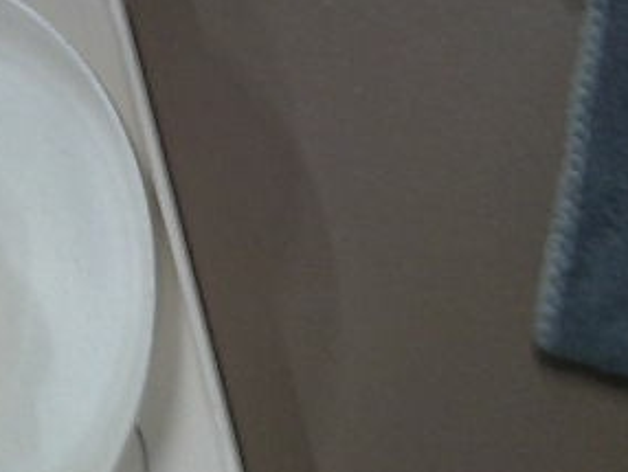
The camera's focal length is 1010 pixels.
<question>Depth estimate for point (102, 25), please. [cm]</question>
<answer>30.5 cm</answer>
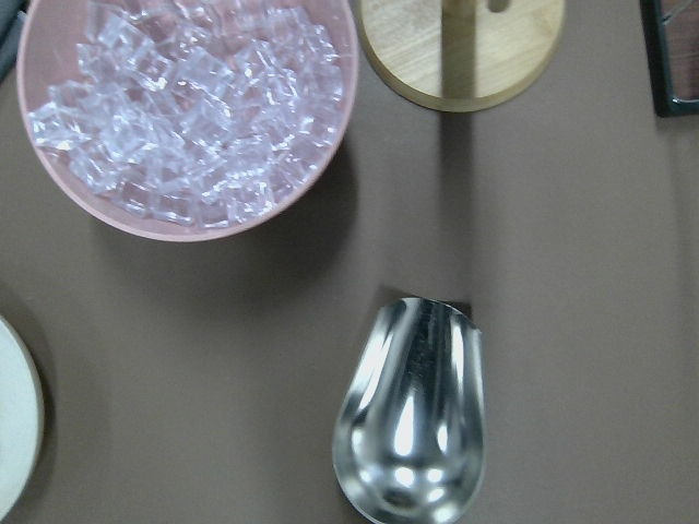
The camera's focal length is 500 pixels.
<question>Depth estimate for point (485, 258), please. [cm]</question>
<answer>36.3 cm</answer>
